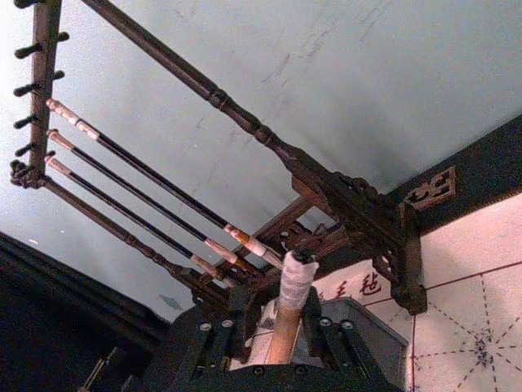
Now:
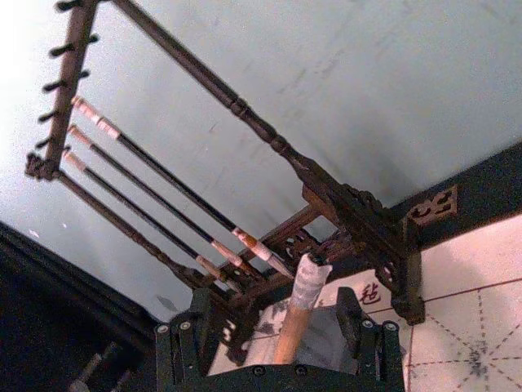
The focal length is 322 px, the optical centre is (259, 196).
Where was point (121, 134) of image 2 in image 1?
[100, 135]
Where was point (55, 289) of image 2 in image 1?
[59, 295]
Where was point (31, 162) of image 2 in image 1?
[15, 170]
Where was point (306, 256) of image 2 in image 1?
[290, 253]
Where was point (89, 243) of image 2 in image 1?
[88, 248]
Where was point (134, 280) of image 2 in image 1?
[137, 281]
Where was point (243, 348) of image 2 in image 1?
[246, 345]
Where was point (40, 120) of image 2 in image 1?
[16, 126]
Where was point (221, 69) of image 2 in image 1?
[202, 61]
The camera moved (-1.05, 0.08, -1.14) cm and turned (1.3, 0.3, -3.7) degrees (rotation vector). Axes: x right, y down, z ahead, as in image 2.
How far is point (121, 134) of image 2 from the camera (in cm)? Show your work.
Match in image 1: (100, 135)
Lens distortion: small
Corrected for the turn = (100, 135) rotated by (-1.3, -0.3, 3.7) degrees = (103, 132)
Disparity in x = 103 - 121 = -18 px
Pixels from centre = 103 - 259 = -156 px
Depth = (focal length * move right - pixels from centre * move ahead) / disparity = (322 * (-1.05) - (-156) * (-1.14)) / (-18) = (-338.1 - 177.84) / (-18) = -515.94 / (-18) = 28.7 cm
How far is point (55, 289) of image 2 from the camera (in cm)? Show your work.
Match in image 1: (59, 295)
Lens distortion: small
Corrected for the turn = (59, 295) rotated by (-1.3, -0.3, 3.7) degrees = (49, 290)
Disparity in x = 49 - 55 = -6 px, too small to triangulate
Depth ~ 90.8 cm
